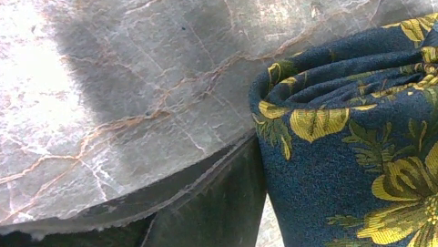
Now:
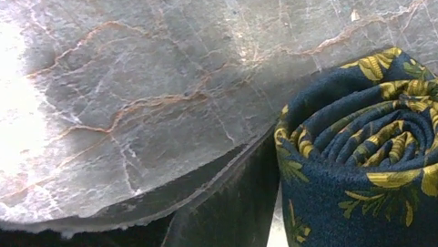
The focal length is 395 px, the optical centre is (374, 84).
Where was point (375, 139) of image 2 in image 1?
moved
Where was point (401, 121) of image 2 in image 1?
moved
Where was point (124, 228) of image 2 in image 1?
on the gripper
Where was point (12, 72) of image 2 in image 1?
out of view
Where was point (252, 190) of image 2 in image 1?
on the gripper
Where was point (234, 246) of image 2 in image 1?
on the gripper
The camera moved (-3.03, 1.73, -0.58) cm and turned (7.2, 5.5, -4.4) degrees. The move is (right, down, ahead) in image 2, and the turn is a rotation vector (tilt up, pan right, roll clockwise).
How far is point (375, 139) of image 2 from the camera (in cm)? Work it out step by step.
Match in image 1: it moved, so can't triangulate
Depth ~ 13.5 cm
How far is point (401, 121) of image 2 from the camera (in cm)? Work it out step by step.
Match in image 1: it moved, so can't triangulate
Depth ~ 14.2 cm
